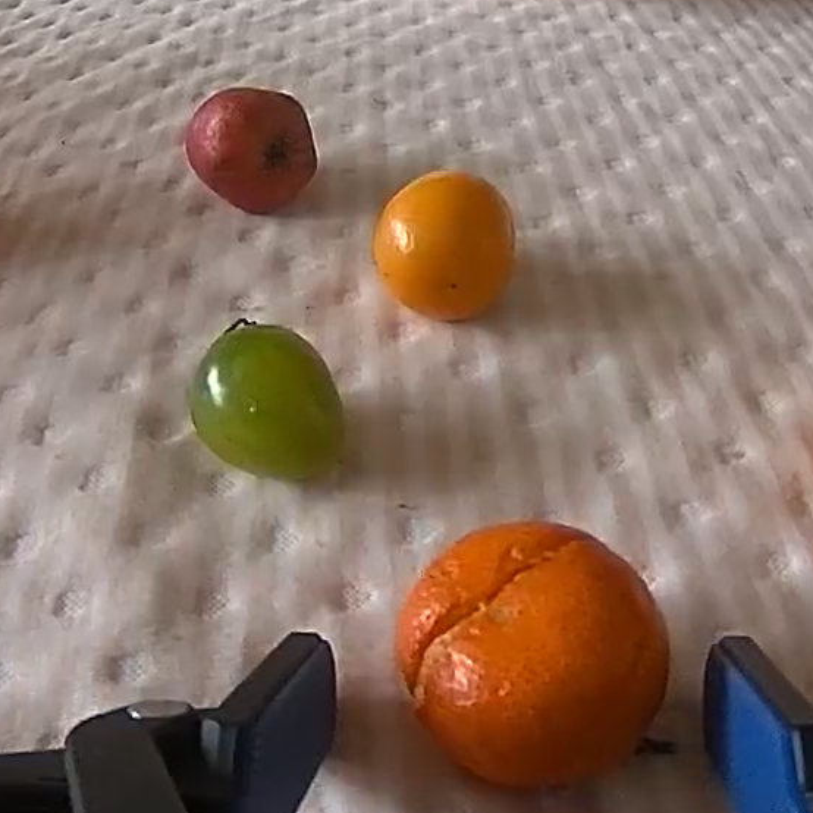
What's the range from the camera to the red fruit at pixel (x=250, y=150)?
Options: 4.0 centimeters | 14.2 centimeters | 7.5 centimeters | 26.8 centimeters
26.8 centimeters
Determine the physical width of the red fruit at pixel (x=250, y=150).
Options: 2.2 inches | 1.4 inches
1.4 inches
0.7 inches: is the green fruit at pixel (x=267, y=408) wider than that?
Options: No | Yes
Yes
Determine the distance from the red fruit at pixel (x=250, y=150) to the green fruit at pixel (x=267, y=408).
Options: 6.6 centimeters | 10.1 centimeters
10.1 centimeters
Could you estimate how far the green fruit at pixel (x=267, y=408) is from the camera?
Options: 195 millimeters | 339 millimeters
195 millimeters
